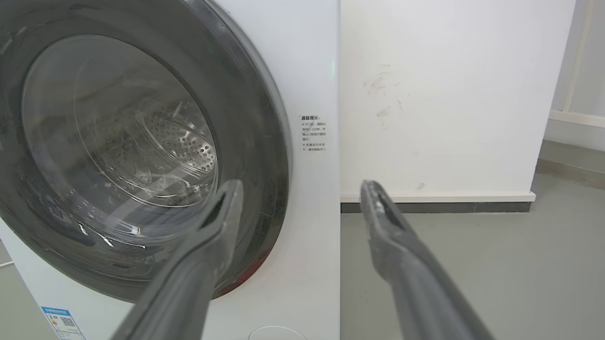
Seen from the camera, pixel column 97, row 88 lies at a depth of 41.6 centimetres.
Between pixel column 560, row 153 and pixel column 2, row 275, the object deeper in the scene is pixel column 560, row 153.
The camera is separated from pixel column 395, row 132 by 100.0 centimetres.
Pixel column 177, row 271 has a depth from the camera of 7.3 centimetres.
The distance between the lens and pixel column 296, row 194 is 42.0 centimetres.
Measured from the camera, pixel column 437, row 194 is 106.8 centimetres away.
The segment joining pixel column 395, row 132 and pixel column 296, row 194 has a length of 67.9 centimetres.
